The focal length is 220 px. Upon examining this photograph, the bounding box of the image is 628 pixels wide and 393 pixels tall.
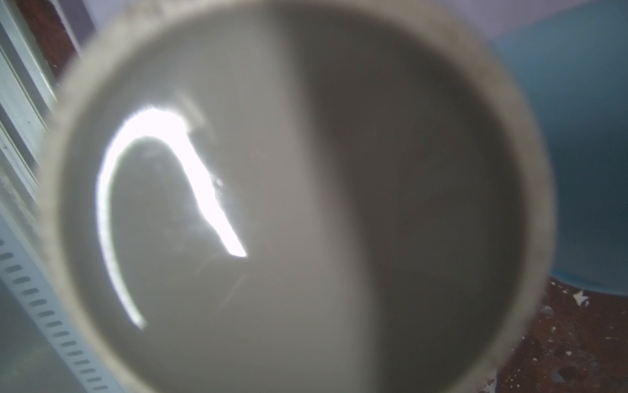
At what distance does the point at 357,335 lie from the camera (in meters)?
0.07

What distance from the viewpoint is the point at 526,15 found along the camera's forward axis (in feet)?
0.37

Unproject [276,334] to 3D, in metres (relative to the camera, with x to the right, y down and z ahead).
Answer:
(-0.009, 0.039, 0.067)

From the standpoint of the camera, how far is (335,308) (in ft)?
0.22

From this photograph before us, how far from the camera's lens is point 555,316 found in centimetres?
16.8

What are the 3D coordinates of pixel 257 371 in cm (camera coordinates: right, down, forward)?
(-1.5, 4.9, 6.7)

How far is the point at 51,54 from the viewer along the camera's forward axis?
5.25 inches

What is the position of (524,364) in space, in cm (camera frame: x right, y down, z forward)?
(18.2, 12.9, 18.3)

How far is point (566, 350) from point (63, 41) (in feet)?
1.34

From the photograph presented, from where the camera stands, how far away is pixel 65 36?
0.13 m

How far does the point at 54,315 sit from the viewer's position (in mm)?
192

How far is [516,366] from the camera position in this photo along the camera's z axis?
0.18m

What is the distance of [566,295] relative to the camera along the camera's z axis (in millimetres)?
162
